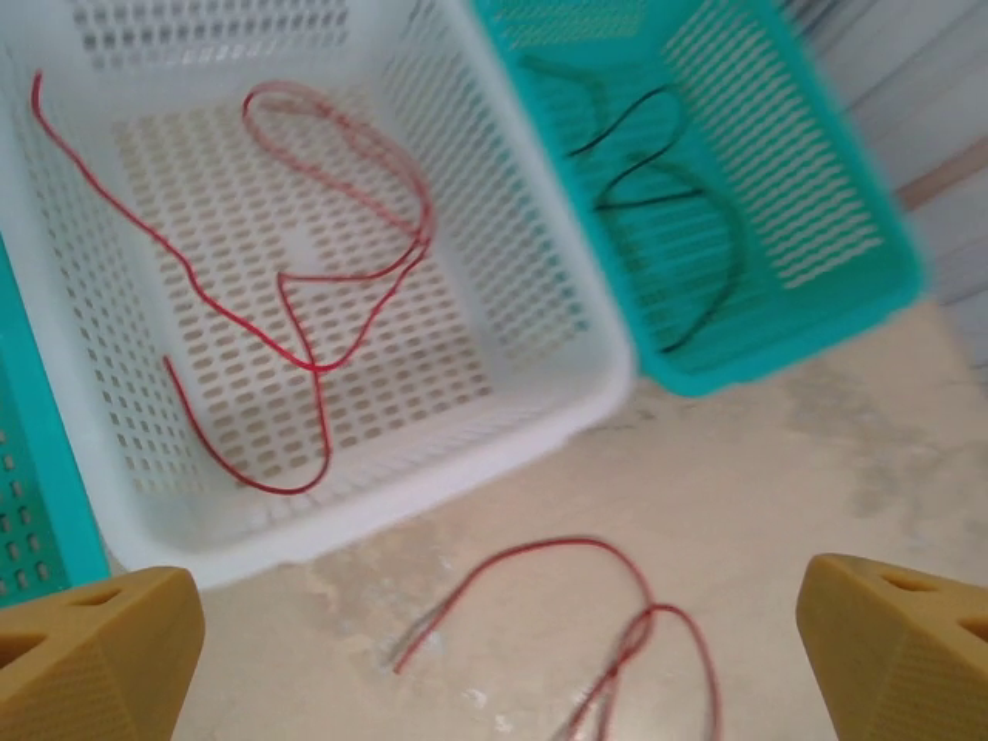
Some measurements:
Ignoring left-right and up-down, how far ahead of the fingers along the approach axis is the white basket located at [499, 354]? 12.0 inches
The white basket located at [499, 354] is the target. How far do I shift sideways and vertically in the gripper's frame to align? 0.2 inches to the right, 4.0 inches down
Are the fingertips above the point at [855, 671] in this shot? yes
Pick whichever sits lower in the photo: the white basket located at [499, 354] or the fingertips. the fingertips
